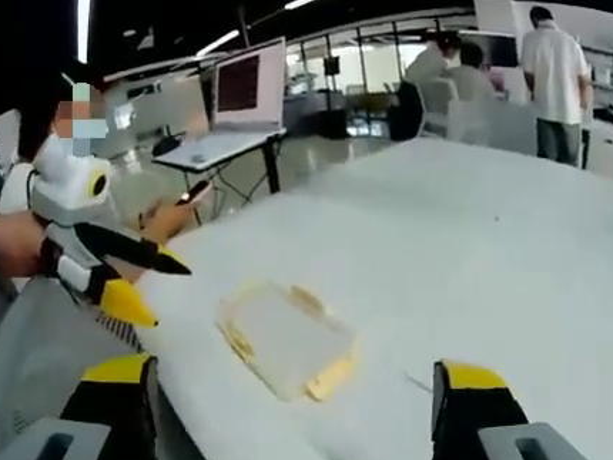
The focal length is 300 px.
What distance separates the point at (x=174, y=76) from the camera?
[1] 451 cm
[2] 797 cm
1
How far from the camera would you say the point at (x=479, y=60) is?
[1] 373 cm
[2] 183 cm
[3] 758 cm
2
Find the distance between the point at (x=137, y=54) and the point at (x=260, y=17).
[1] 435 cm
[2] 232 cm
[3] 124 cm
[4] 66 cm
2
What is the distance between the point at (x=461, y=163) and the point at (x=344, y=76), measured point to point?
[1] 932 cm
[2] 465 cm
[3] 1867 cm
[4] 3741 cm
2
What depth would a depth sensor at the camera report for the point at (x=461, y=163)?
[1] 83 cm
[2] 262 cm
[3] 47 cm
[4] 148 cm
1
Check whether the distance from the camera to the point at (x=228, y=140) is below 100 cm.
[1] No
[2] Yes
2
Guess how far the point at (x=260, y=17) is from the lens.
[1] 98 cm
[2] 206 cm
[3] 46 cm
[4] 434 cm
4
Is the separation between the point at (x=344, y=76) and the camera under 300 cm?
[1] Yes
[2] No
2
